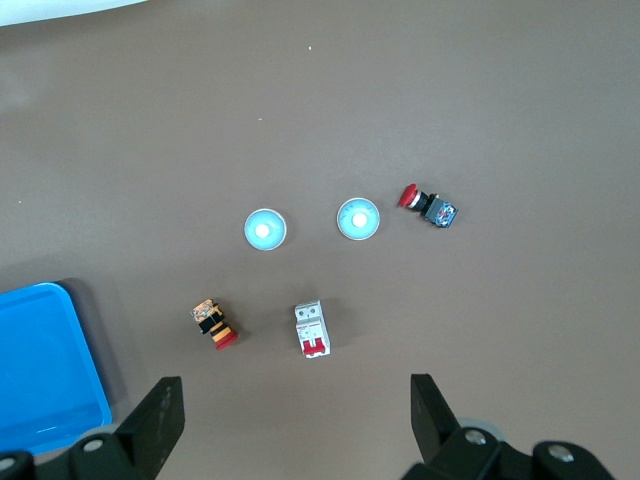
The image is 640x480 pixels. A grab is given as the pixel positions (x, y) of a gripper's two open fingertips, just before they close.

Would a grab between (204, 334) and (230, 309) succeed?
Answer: Yes

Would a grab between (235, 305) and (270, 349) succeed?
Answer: No

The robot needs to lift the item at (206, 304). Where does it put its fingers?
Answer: [[203, 339], [235, 308]]

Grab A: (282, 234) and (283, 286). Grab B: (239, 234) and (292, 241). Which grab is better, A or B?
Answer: B

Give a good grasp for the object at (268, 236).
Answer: [[256, 203], [277, 253]]

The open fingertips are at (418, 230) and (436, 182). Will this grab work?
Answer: Yes

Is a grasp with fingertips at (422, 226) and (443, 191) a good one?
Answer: Yes

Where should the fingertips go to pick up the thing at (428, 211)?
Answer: [[417, 222], [436, 188]]

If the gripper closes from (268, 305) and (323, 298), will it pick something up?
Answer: No

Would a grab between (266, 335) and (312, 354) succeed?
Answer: No

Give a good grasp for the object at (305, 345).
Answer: [[293, 332], [332, 323]]

